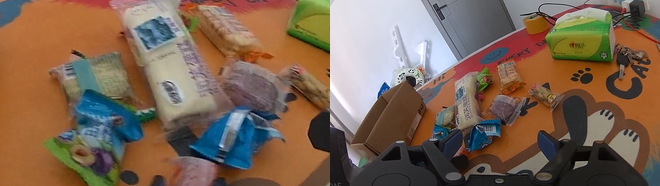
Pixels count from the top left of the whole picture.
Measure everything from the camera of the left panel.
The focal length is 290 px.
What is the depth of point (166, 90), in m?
0.193
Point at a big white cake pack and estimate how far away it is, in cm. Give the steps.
Location: (168, 58)
Endpoints: (142, 70), (197, 46)
Size in the image = sqrt((197 - 142)^2 + (70 - 46)^2) = 60 px
Physical size: about 4.4 cm
Depth = focal length * physical size / size in the image = 290 * 4.4 / 60 = 21.3 cm
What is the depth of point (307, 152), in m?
0.217
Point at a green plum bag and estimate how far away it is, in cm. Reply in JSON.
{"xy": [87, 163], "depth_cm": 15.5}
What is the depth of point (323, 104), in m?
0.251
